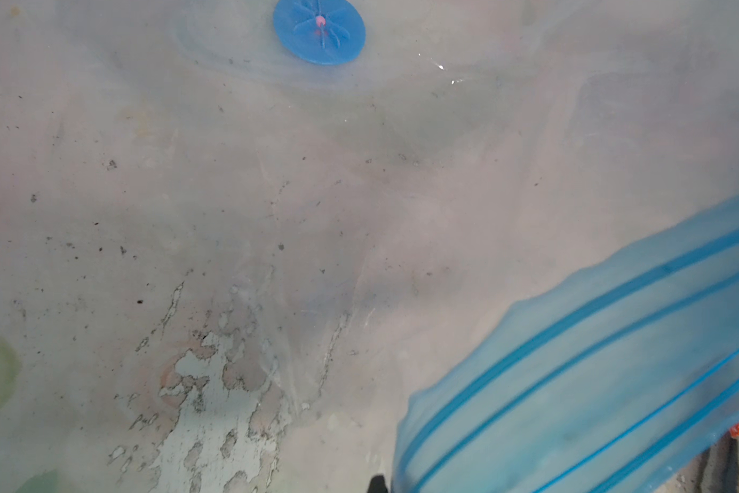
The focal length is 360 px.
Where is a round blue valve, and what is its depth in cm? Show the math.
Location: (319, 24)
Edge pixels: (276, 5), (361, 48)
Span in the image = √((361 - 276)² + (48 - 5)²) = 95 px
Physical span ≈ 5.5 cm
Depth = focal length × physical span / span in the image = 360 × 5.5 / 95 = 20.8 cm
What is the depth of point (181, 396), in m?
0.170
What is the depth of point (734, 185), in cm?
26.6
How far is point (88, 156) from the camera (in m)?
0.179
